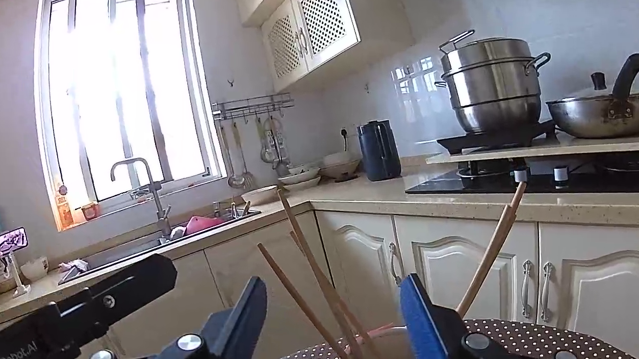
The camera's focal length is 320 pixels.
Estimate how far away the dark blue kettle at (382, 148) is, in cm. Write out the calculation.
Physical size ≈ 14.0 cm
Endpoints: (361, 154), (396, 146)
Size in pixels = √((396 - 361)² + (154 - 146)²) = 36 px
Distance from the camera = focal length × physical size / size in pixels = 320 × 14.0 / 36 = 124.4 cm
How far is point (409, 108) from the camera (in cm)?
140.1
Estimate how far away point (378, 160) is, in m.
1.20
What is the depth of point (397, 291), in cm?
92.9
